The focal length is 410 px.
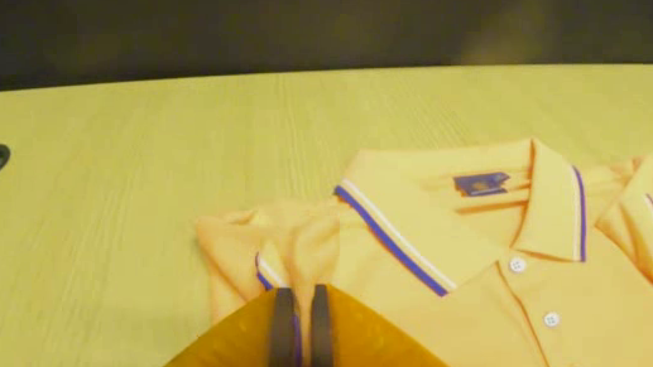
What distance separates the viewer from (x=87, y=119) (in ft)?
1.040

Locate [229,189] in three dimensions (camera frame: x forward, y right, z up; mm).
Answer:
(263, -64, -6)

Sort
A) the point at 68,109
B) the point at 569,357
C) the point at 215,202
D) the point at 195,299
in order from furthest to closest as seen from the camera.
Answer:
the point at 68,109
the point at 215,202
the point at 195,299
the point at 569,357

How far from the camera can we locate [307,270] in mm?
175

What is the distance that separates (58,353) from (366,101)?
1.040 feet

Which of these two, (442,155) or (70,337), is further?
(442,155)

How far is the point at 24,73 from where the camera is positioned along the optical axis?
36.7 cm

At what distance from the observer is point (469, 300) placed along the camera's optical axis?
0.591 ft

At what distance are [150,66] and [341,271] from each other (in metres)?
0.334

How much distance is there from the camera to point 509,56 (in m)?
0.422

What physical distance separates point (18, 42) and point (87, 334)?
0.391 metres

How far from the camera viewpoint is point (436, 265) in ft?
0.635

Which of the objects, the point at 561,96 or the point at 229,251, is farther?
the point at 561,96

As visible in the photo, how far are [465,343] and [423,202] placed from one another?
92 millimetres

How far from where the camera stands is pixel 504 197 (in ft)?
0.762

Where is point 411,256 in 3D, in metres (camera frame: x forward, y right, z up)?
(0.198, 0.042, -0.043)

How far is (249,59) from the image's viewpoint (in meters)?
0.395

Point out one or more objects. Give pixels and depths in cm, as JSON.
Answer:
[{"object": "orange polo shirt", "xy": [541, 331], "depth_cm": 16.3}, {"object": "wooden table", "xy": [59, 256], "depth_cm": 20.3}]
